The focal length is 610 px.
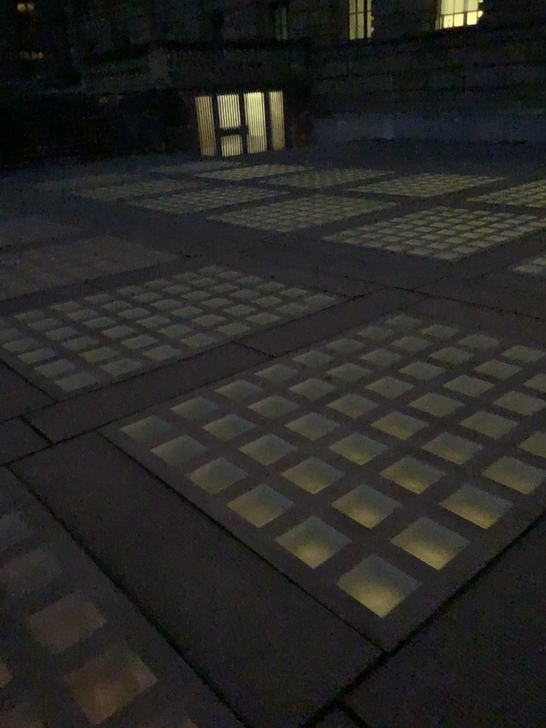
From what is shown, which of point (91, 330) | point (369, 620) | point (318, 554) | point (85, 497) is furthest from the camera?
point (91, 330)

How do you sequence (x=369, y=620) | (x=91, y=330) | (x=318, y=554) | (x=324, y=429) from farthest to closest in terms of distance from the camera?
(x=91, y=330) → (x=324, y=429) → (x=318, y=554) → (x=369, y=620)

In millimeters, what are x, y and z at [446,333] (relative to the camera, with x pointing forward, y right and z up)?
(3607, 1041, 139)

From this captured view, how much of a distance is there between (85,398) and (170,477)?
0.92m

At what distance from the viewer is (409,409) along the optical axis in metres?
2.77

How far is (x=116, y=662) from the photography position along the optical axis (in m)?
1.60

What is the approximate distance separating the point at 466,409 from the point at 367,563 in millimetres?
1099

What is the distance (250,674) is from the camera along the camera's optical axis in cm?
153

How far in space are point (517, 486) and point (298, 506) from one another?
2.60ft

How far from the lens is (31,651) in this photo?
165 cm

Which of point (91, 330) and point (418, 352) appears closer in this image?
point (418, 352)

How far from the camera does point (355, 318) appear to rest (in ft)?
12.9

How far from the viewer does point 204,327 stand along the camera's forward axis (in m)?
3.92

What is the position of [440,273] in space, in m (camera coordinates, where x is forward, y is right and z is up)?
(4.70, 1.31, 0.64)

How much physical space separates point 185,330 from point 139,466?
1.58 m

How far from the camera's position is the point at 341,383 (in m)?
3.06

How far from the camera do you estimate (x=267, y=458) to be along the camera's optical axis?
2459mm

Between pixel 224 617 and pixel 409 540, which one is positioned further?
pixel 409 540

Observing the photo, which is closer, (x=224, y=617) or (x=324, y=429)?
(x=224, y=617)

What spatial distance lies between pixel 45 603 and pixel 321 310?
2.73 meters

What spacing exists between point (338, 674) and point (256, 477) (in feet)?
2.99

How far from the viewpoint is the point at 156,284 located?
189 inches

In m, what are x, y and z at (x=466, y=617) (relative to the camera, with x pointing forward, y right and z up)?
(1.66, 0.53, -0.72)
